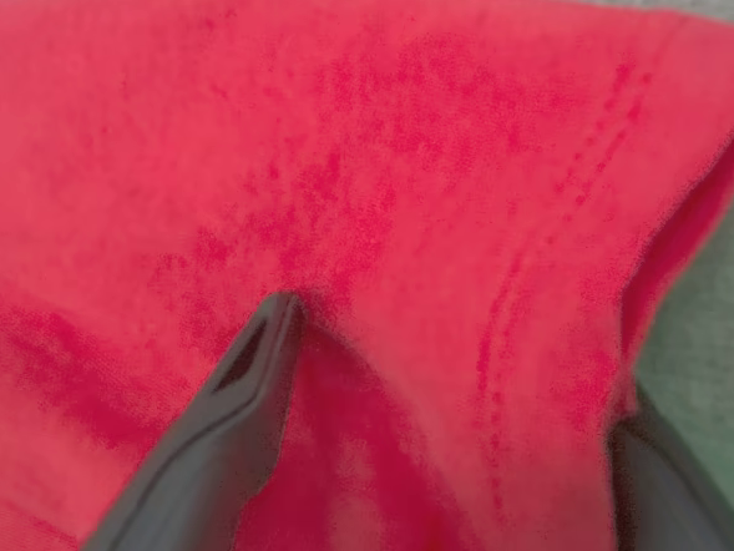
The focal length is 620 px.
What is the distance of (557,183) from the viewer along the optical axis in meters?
0.087

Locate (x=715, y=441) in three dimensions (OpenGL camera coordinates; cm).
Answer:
(5.0, -2.4, -8.4)

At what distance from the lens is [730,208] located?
8.3 cm

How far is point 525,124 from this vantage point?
9.0 centimetres

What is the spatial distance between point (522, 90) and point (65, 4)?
0.319 ft

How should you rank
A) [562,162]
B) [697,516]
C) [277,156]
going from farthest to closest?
1. [277,156]
2. [562,162]
3. [697,516]

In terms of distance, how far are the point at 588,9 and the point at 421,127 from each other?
30 millimetres

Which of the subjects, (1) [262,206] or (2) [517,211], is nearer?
(2) [517,211]

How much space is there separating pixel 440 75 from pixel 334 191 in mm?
26

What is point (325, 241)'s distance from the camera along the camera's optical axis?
4.13 inches

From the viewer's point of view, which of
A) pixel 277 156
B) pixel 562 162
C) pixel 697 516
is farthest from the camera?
pixel 277 156

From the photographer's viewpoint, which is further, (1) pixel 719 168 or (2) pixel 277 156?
(2) pixel 277 156

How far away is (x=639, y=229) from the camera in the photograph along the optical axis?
81 mm

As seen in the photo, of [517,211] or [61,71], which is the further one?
[61,71]

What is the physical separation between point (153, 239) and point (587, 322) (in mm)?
83

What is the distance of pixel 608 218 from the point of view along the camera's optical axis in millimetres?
83

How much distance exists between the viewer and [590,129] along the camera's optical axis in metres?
0.085

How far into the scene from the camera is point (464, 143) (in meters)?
0.094

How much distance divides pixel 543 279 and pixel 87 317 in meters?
0.097

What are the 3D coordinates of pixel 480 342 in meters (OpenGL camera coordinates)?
(0.017, -0.010, -0.089)

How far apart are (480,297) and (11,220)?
109mm

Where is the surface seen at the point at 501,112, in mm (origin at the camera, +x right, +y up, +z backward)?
(20, 25, -91)

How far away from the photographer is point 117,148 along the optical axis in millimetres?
124
